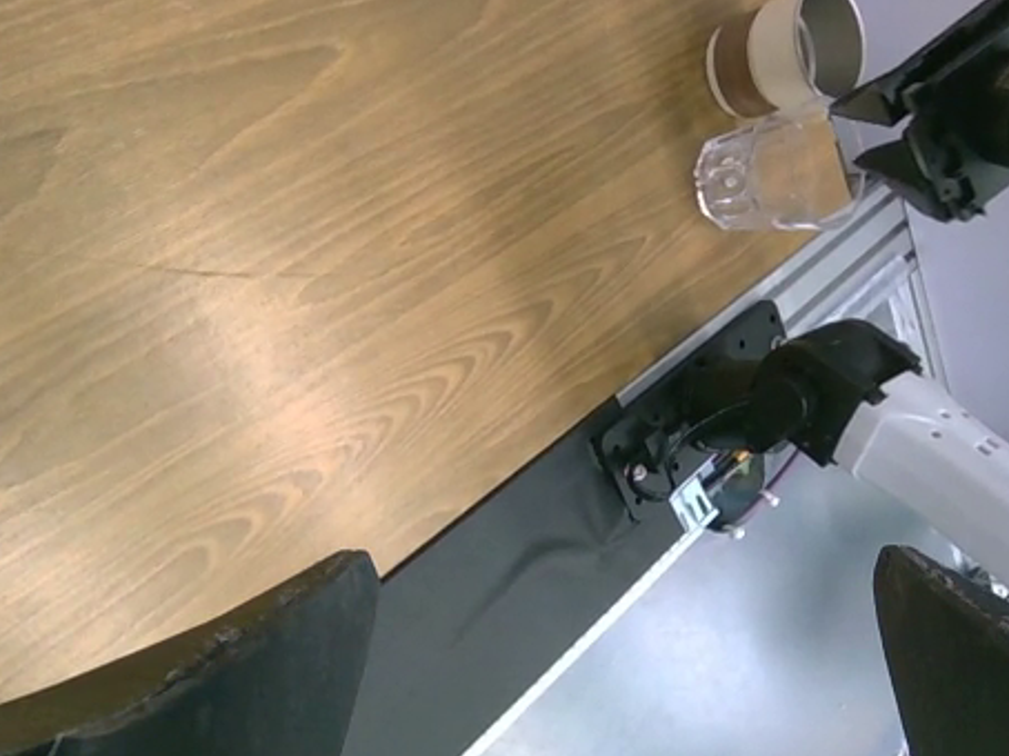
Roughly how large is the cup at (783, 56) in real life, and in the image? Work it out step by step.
Physical size ≈ 10.6 cm
Endpoints: (712, 87), (860, 25)
Size in pixels = √((860 − 712)² + (87 − 25)²) = 160 px
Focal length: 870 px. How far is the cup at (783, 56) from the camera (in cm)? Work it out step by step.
Distance = focal length × physical size / size in pixels = 870 × 10.6 / 160 = 57.6 cm
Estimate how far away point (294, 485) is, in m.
0.439
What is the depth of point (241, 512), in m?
0.422
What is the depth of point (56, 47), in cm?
35.5
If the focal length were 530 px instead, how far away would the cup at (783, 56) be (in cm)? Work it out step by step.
Distance = focal length × physical size / size in pixels = 530 × 10.6 / 160 = 35.1 cm
